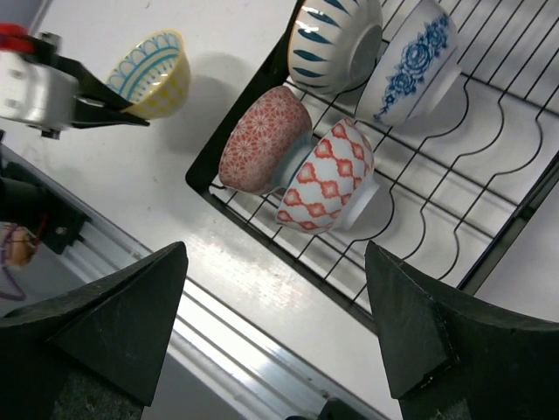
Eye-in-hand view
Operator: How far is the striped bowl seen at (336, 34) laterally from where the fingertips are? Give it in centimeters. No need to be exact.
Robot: right 5
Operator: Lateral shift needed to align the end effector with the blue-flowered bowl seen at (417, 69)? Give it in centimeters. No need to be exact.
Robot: right 11
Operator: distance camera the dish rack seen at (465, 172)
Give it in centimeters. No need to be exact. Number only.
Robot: 34
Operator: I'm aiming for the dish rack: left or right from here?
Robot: right
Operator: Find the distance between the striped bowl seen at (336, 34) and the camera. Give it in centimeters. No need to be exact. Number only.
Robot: 30
